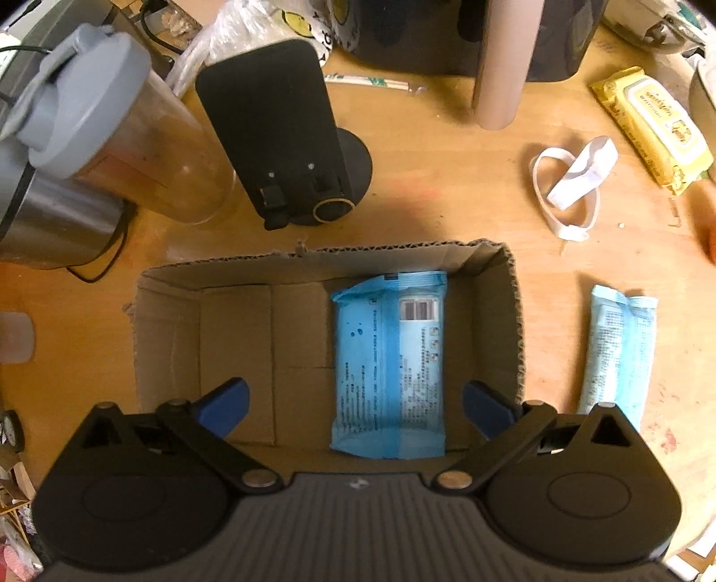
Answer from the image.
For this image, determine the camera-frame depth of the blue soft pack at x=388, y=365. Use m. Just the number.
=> 0.21
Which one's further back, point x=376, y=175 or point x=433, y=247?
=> point x=376, y=175
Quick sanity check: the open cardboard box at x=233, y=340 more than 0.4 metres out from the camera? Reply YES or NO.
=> NO
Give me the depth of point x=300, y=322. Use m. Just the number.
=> 0.24
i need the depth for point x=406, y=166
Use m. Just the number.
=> 0.25
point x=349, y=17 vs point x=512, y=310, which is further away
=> point x=349, y=17
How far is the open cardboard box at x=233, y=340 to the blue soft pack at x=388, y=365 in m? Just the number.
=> 0.12
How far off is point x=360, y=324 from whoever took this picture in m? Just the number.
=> 0.22
